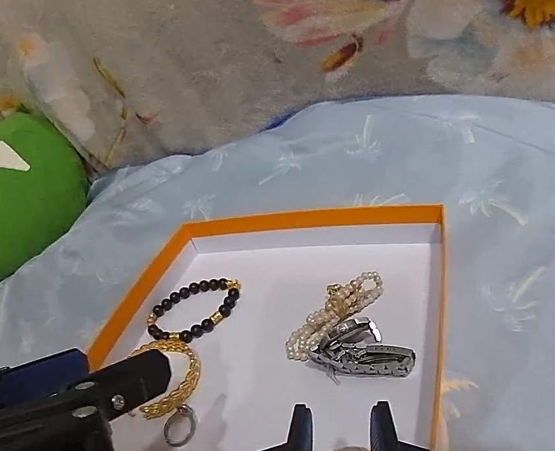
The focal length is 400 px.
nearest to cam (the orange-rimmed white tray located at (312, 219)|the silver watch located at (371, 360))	the silver watch
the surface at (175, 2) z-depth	39.4 cm
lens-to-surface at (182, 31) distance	41.8 cm
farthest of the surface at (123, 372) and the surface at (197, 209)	the surface at (197, 209)
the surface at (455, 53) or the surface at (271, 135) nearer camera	the surface at (455, 53)
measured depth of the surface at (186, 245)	33.8 cm
